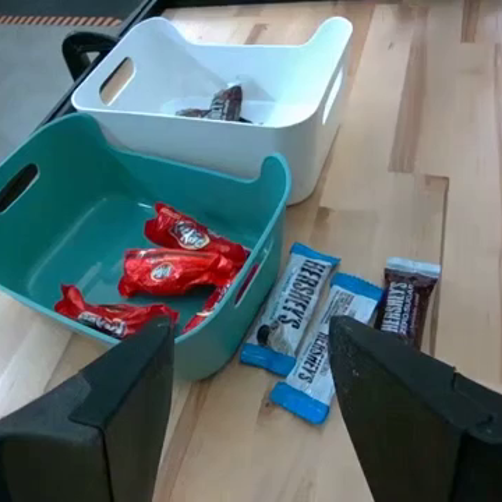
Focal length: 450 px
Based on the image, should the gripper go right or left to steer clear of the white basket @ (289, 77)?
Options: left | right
left
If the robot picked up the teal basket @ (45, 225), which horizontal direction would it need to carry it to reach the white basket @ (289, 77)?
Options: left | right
right
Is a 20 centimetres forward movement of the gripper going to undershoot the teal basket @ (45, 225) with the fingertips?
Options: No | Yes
Yes
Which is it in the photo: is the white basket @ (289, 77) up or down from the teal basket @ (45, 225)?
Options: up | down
up
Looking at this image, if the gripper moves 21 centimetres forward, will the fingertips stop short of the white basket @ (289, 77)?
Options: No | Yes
Yes
